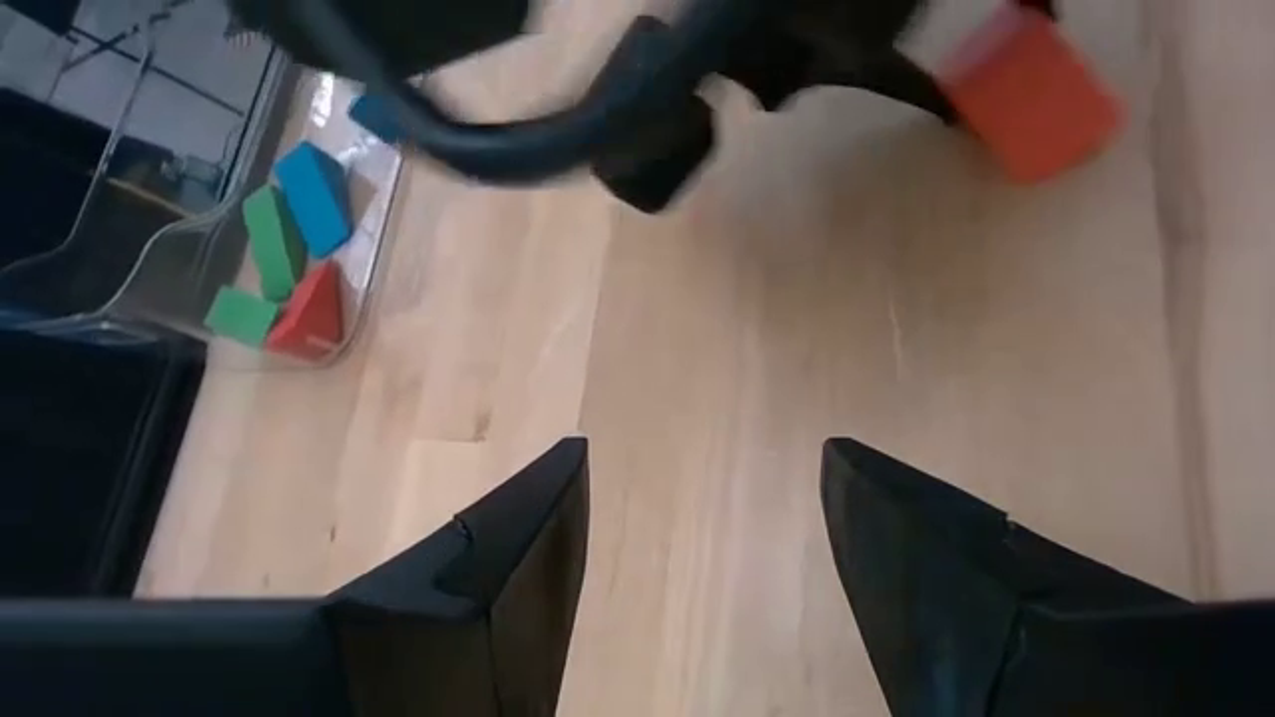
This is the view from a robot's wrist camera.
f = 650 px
Question: In terms of distance to the camera, which is greater: the green block at column 275, row 241 or the red block at column 303, row 337?
Answer: The green block

Question: Check whether the width of the cyan block at column 307, row 170 is under 0.06 metres.
Answer: Yes

Question: From this vantage point, how far off is the cyan block at column 307, row 170, in metres? No need to be exact.
Answer: 0.38 metres

